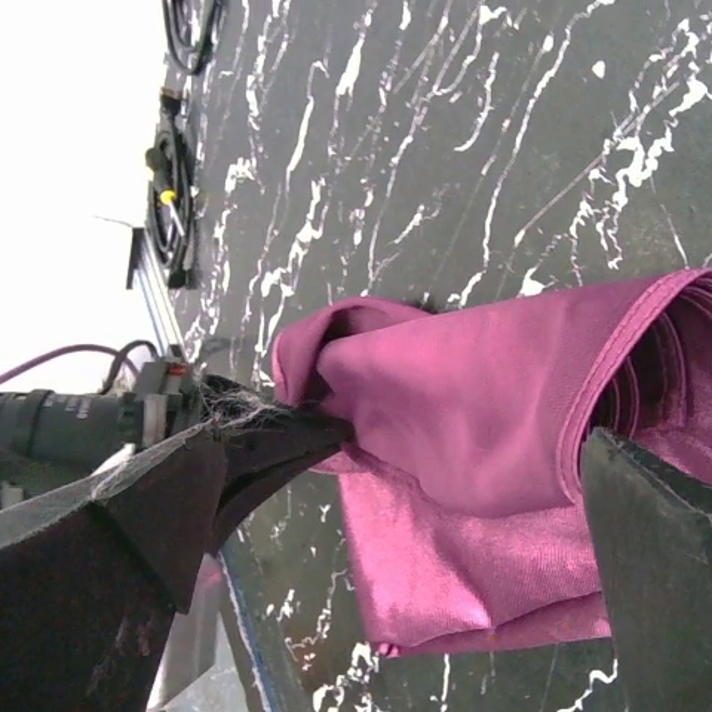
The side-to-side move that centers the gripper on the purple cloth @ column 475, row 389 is 0.024 meters right.
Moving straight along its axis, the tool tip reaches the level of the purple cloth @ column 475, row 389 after 0.054 meters.
